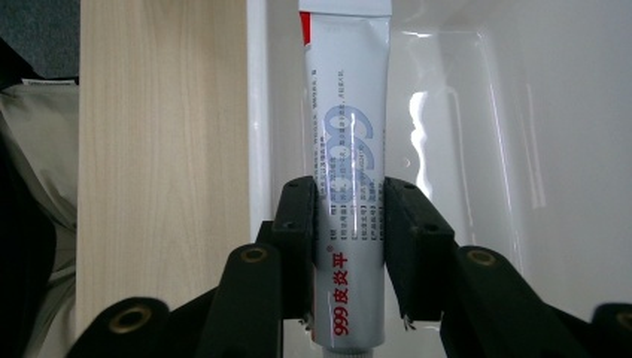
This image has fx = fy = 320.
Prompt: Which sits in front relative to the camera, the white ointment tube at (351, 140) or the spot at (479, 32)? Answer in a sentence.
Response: The white ointment tube at (351, 140) is closer.

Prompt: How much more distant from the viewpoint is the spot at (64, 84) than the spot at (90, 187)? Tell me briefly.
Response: 11.5 cm, approximately.

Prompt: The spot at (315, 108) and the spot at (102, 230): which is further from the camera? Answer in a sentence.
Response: The spot at (102, 230) is the farther one.

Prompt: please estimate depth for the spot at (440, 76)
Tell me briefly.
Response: Somewhere near 25.5 cm.

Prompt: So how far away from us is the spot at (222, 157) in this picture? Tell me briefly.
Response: Looks like 24.4 cm.

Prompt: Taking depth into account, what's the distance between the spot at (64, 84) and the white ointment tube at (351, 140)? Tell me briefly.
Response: Straight line: 39.9 cm.

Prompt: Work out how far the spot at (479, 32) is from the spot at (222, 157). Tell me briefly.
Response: About 22.4 cm apart.

